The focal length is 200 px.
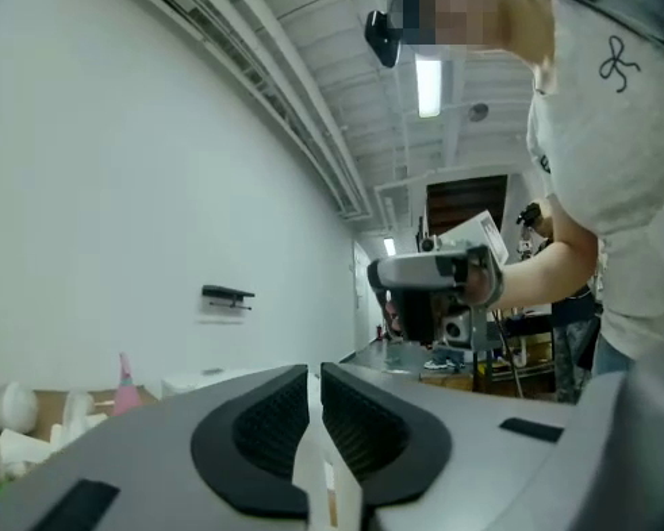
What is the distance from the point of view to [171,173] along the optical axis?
0.702m

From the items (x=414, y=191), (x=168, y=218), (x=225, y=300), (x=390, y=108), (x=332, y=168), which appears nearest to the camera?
(x=168, y=218)

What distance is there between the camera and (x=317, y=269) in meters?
1.960

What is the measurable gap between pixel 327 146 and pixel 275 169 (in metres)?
0.615

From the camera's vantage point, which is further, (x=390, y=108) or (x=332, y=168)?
(x=332, y=168)

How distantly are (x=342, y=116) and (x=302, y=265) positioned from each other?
1.468 m

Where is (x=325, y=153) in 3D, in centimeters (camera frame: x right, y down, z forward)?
(-5.3, -107.0, 180.9)

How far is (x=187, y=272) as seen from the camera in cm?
74.5

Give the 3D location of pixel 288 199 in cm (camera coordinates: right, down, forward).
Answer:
(-35.2, -55.1, 161.9)

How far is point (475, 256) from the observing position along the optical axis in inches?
7.64

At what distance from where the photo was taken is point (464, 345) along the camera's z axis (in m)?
0.194

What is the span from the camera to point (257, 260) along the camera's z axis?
3.891ft

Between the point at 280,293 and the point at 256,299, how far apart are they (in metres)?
0.253

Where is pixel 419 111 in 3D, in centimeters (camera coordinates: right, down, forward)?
(70.5, -121.1, 134.0)

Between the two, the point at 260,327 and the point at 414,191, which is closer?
the point at 260,327

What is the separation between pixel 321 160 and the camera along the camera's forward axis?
201.4 centimetres

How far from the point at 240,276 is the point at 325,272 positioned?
1.196 m

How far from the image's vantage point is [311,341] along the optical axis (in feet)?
5.501

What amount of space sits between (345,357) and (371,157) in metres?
2.466

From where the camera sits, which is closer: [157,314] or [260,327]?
[157,314]

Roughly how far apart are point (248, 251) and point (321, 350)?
1.189m

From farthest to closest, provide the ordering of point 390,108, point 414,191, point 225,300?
point 414,191 > point 390,108 > point 225,300

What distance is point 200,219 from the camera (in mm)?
838
